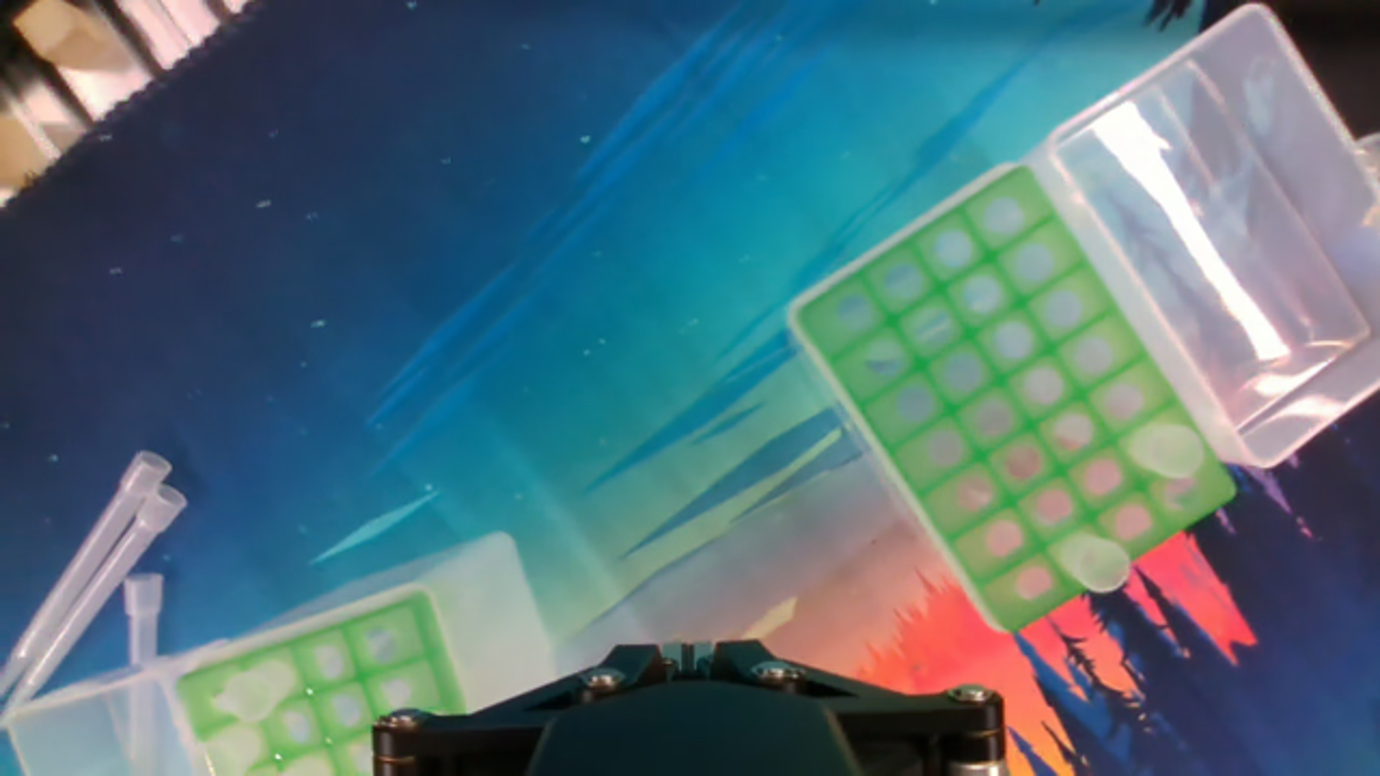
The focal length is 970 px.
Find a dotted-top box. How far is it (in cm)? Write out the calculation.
Pixel: (971, 337)
Edge pixels: (903, 236), (1106, 547)
Size in pixels = sqrt((1106 - 903)^2 + (547 - 236)^2) = 371 px
Physical size ≈ 11.2 cm
Distance from the camera = focal length * physical size / size in pixels = 970 * 11.2 / 371 = 29.3 cm
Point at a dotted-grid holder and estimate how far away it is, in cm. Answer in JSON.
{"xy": [285, 703], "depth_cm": 31.3}
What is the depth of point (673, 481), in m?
0.441
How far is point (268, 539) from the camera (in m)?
0.448
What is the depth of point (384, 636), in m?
0.314
